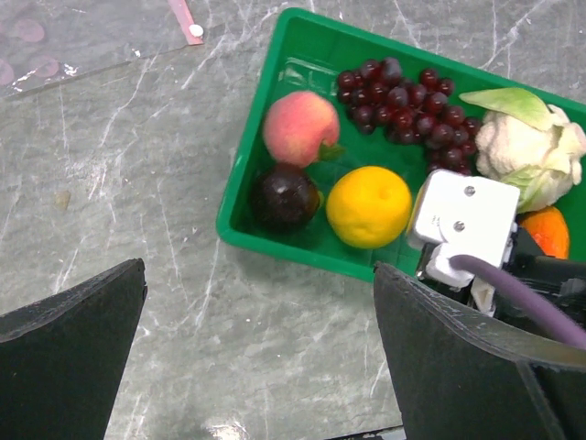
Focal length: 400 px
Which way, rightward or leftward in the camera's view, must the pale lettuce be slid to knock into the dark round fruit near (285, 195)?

Leftward

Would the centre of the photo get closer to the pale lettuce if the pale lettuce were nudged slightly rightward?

No

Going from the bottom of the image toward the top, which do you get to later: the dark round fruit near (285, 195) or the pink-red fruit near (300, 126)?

The pink-red fruit

